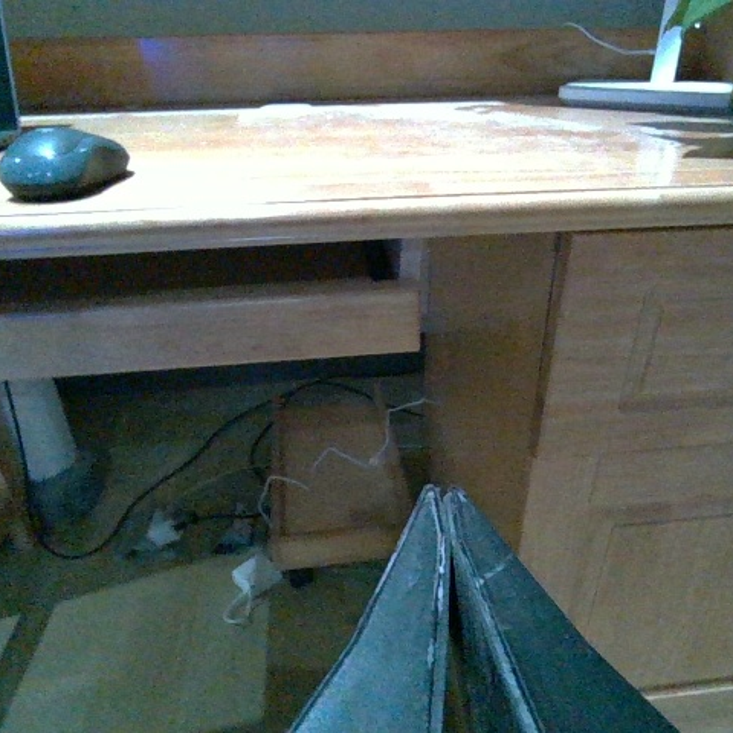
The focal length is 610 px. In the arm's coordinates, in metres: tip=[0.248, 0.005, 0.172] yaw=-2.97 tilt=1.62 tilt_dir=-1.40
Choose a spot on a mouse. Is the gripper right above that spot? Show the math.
Mouse: at (54, 164)
Spot straight below the gripper: (435, 622)
Error right in the picture ≈ -0.211 m
Error up in the picture ≈ 0.299 m
Picture right, in the arm's axes = (cos(yaw), sin(yaw)) = (cos(-2.97), sin(-2.97)) = (-0.985, -0.171)
Picture up, in the arm's axes = (-sin(yaw), cos(yaw)) = (0.171, -0.985)
Move = error right × picture right + error up × picture up = -0.211 × (-0.985, -0.171) + 0.299 × (0.171, -0.985) = (0.259, -0.258) m
New position = tip + move = (0.248, 0.005) + (0.259, -0.258) = (0.507, -0.253) m
Distance to move = √(0.259² + (-0.258)²) = 0.366 m
Lined up (within 0.02 m)? 0.366 ≥ 0.02, so no
